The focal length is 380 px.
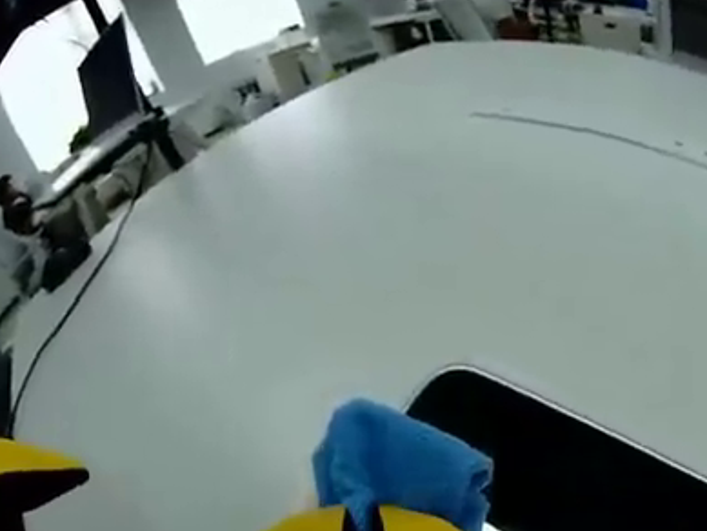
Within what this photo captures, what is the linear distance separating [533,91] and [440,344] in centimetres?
43.3

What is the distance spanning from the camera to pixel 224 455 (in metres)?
0.16

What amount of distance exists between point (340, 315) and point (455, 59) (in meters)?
0.72

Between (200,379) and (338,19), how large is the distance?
3.77 metres

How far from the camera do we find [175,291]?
29.7 cm

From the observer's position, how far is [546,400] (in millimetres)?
134

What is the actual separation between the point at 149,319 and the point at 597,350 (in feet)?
1.01

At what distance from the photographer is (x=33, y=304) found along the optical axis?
448mm

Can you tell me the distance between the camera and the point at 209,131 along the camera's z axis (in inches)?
173.65

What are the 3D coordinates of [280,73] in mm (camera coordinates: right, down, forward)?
(-811, -2272, 4038)

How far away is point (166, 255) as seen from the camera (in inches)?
14.18

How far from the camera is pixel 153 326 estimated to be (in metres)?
0.27

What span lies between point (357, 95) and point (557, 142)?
0.40m

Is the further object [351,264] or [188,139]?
[188,139]

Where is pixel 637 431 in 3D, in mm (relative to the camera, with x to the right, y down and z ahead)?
(117, 60, 114)

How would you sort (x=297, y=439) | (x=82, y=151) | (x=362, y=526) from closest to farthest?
(x=362, y=526)
(x=297, y=439)
(x=82, y=151)

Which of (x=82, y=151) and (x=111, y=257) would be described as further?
(x=82, y=151)

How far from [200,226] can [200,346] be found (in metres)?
0.19

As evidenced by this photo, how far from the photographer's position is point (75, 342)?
301mm

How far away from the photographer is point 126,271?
0.37 m

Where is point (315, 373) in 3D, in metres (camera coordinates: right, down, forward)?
(-0.019, 0.054, 0.187)

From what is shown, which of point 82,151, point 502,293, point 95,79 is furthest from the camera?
point 82,151

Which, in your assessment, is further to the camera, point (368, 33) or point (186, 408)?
point (368, 33)
